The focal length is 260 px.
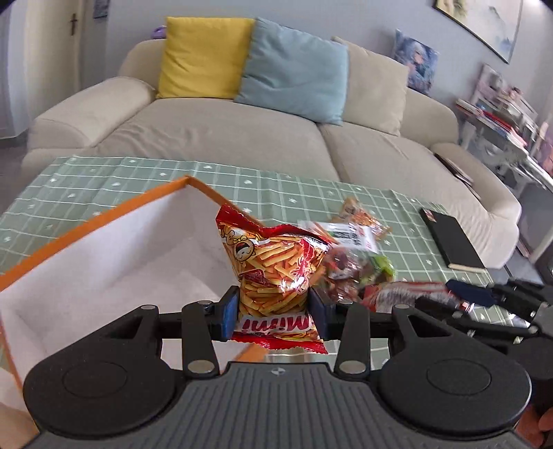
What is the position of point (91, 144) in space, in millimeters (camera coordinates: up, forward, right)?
(255, 588, -552)

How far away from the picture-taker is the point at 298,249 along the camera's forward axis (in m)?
0.149

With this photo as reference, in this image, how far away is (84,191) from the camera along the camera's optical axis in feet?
1.379

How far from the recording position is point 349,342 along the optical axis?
72 mm

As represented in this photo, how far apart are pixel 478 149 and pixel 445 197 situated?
98.2 cm

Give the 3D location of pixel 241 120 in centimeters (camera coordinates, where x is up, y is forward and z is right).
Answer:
(36.5, 79.6, -12.1)

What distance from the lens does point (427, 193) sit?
73.7cm

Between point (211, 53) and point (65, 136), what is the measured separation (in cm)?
66.7

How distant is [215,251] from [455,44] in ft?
5.990

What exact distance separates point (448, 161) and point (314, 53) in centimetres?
80.2

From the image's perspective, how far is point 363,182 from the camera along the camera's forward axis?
684mm

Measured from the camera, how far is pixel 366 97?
100.4 cm

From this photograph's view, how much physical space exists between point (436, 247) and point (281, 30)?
0.985 metres

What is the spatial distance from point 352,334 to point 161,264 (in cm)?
32.8

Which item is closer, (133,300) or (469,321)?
(469,321)

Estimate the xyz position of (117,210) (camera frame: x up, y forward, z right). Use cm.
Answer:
(2.3, 25.2, -18.2)

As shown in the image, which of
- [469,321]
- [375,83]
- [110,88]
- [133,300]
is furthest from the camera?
[375,83]

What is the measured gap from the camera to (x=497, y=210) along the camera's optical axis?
828 millimetres

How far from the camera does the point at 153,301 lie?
0.980ft

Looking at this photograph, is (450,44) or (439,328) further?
(450,44)

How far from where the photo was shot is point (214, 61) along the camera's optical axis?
88.7 cm

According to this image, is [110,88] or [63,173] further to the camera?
[110,88]

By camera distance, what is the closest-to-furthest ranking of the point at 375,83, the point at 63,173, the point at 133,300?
1. the point at 133,300
2. the point at 63,173
3. the point at 375,83
